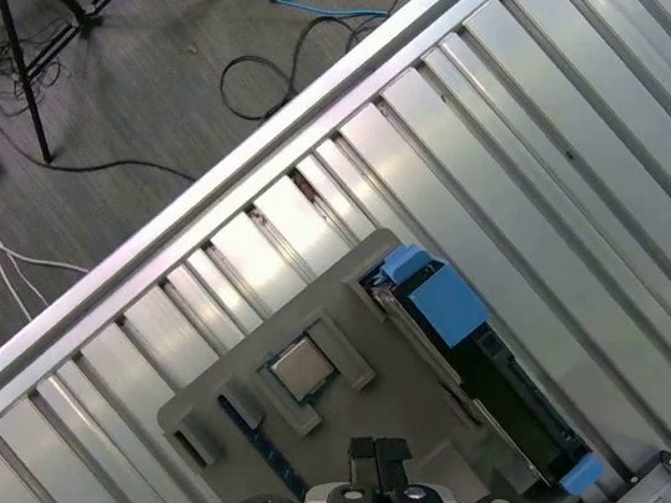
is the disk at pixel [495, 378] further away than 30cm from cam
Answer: no
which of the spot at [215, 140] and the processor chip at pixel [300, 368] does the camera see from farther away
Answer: the spot at [215, 140]
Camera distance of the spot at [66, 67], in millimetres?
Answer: 1227mm
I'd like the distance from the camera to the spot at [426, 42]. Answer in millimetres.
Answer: 360mm
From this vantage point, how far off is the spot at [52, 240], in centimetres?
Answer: 120.3cm
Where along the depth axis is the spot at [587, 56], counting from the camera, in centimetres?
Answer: 35.9cm
